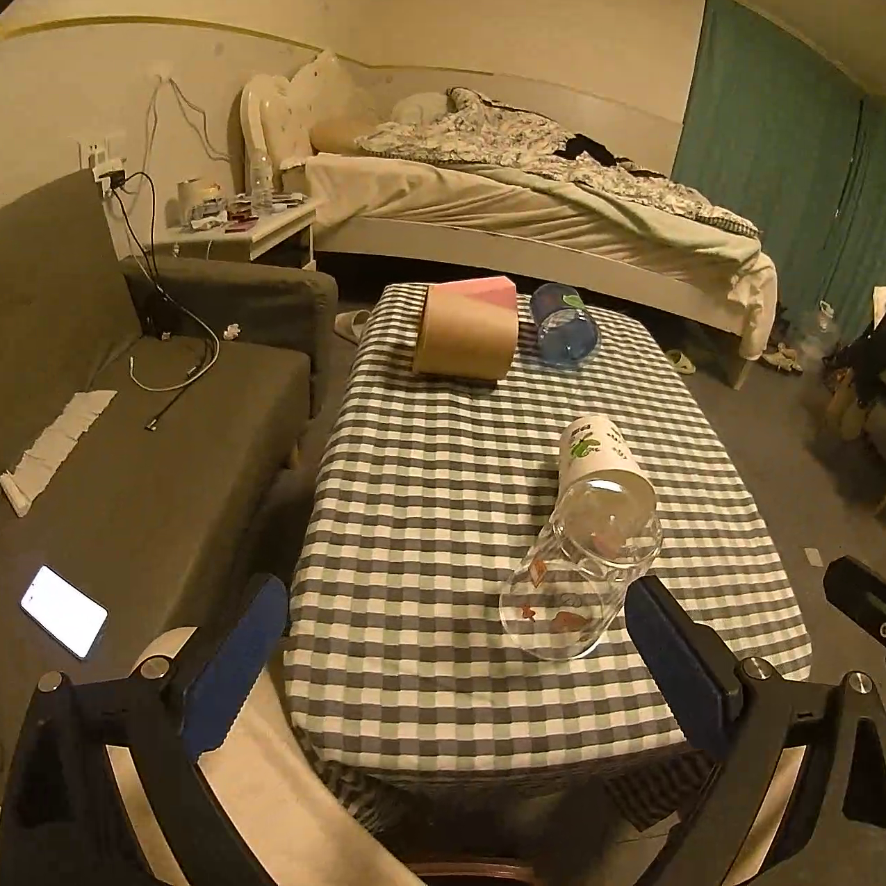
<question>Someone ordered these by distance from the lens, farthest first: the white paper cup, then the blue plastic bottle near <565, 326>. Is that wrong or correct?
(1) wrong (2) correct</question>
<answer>1</answer>
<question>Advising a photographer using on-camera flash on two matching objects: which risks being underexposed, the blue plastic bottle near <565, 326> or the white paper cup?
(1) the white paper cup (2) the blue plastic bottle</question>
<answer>2</answer>
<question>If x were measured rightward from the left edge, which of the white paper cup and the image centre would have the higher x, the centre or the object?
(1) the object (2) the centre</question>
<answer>1</answer>
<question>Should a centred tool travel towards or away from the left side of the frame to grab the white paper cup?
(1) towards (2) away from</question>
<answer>2</answer>
